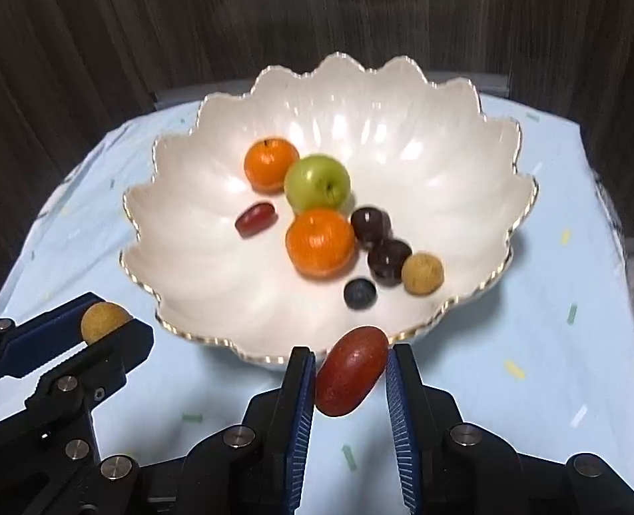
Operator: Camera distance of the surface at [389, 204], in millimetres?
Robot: 321 mm.
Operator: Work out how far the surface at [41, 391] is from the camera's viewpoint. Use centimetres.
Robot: 10.5 cm.
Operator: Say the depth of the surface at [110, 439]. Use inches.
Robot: 9.5 in.
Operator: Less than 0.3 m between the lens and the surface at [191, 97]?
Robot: Nope.
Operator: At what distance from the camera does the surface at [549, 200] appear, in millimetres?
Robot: 289 mm.
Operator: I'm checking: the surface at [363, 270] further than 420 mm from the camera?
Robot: Nope.
